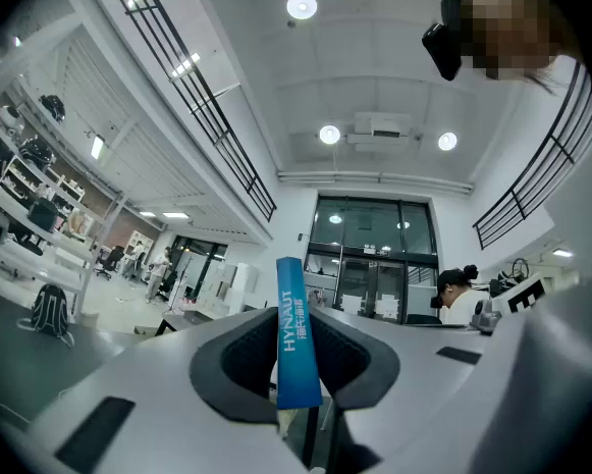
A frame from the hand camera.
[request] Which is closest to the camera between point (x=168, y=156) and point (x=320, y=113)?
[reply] Point (x=168, y=156).
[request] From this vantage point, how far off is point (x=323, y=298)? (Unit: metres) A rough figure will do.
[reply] 3.1m.
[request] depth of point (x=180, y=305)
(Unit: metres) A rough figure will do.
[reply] 3.4m.
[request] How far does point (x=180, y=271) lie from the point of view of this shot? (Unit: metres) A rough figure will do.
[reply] 4.6m.
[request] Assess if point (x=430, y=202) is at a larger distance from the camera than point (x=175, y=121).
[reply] Yes.
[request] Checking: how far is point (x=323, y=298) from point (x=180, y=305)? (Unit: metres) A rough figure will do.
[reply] 3.7m.
